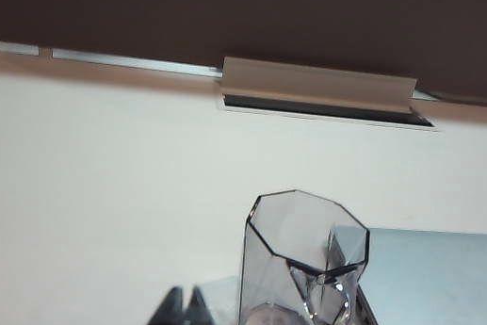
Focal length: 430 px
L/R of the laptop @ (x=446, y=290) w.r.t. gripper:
Right
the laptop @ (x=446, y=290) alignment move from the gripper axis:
Right 19.2 centimeters, down 21.2 centimeters
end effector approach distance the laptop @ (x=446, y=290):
18.9 centimeters
